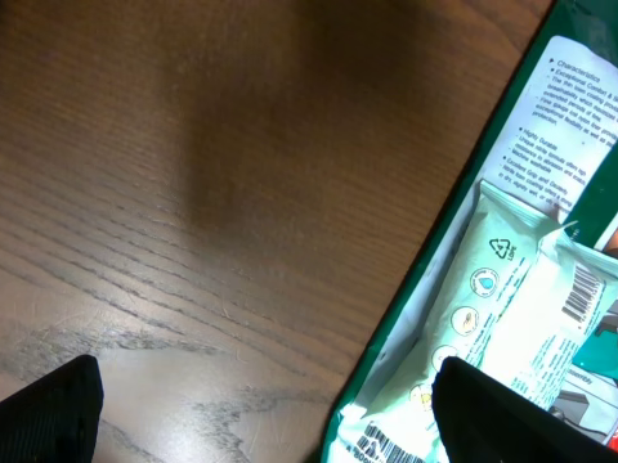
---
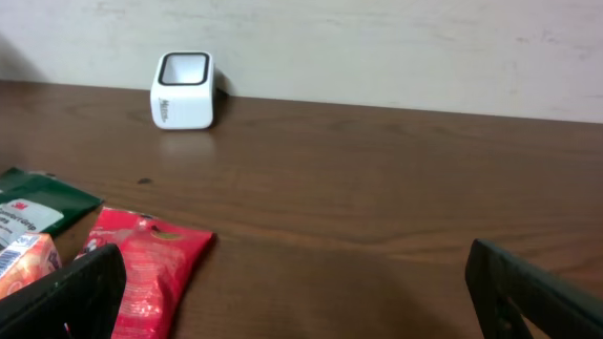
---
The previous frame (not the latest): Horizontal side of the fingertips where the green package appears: right
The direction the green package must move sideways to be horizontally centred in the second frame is right.
